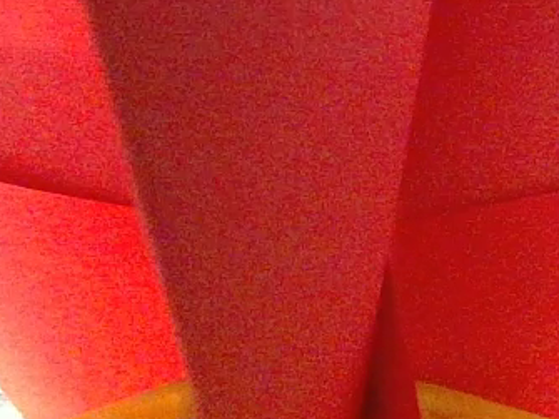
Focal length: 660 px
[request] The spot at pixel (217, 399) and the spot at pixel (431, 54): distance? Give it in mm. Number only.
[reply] 45
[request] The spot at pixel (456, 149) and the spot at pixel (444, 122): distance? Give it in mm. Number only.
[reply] 4
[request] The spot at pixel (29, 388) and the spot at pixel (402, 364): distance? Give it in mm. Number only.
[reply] 54
